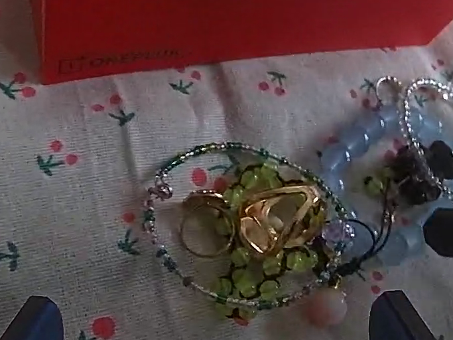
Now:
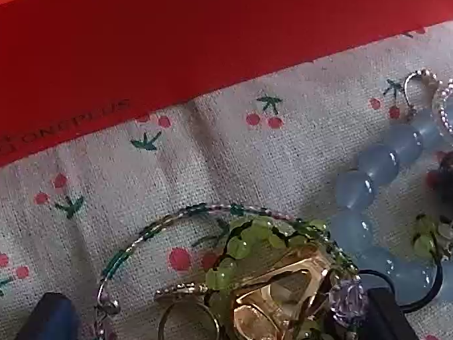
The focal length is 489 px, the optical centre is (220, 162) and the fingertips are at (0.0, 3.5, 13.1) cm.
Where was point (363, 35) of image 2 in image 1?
[351, 42]
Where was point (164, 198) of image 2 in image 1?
[194, 129]
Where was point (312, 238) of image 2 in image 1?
[306, 179]
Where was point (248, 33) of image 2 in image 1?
[277, 21]
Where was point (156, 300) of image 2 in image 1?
[184, 201]
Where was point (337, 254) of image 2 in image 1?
[324, 189]
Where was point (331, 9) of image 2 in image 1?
[337, 16]
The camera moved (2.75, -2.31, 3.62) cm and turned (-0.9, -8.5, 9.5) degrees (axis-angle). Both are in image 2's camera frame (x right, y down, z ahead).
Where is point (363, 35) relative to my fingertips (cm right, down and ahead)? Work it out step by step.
In image 1: (351, 42)
Lens distortion: large, but it mostly cancels out here
With the camera's turn undone = (351, 42) rotated by (0.9, 8.5, -9.5) degrees = (409, 0)
Parallax in x = 409 − 363 = 46 px
Pixels from centre = 409 − 220 = 189 px
Depth = (focal length × move right − pixels from centre × move ahead) / parallax = (489 × 2.75 − 189 × 3.62) / 46 = (1344.75 − 684.18) / 46 = 660.57 / 46 = 14.4 cm
Right of the camera ≈ 4.4 cm
Down from the camera ≈ -3.9 cm
Offset = (right, down, depth) − fingertips = (4.4, -3.9, 14.4) − (0.0, 3.5, 13.1) = (4.4, -7.4, 1.3) cm
Would closing now pinch that exact spot? no
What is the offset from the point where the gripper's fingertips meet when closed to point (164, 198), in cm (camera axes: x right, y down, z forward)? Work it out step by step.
In image 1: (194, 129)
Lens distortion: small
With the camera's turn undone = (194, 129) rotated by (0.9, 8.5, -9.5) degrees = (261, 120)
Parallax in x = 261 − 164 = 97 px
Pixels from centre = 261 − 220 = 41 px
Depth = (focal length × move right − pixels from centre × move ahead) / parallax = (489 × 2.75 − 41 × 3.62) / 97 = (1344.75 − 148.42) / 97 = 1196.33 / 97 = 12.3 cm
Right of the camera = (x − centre x) × depth / focal length = (164 − 220) × 12.3 / 489 = -1.4 cm
Down from the camera = (y − centre y) × depth / focal length = (198 − 162) × 12.3 / 489 = 0.9 cm
Offset = (right, down, depth) − fingertips = (-1.4, 0.9, 12.3) − (0.0, 3.5, 13.1) = (-1.4, -2.6, -0.8) cm
Would closing now pinch that exact spot? no
